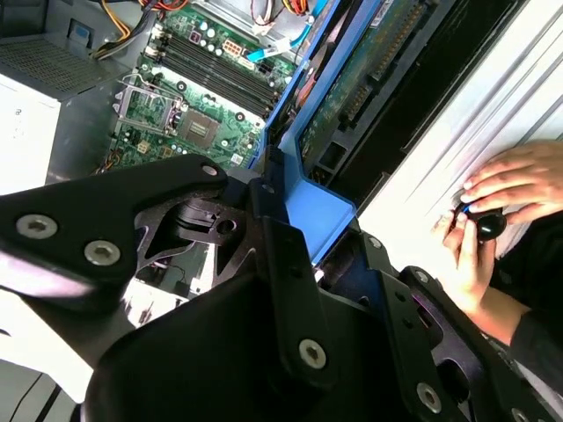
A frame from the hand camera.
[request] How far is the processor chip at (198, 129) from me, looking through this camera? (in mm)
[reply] That's 426 millimeters.
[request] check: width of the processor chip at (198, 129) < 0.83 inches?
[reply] No.
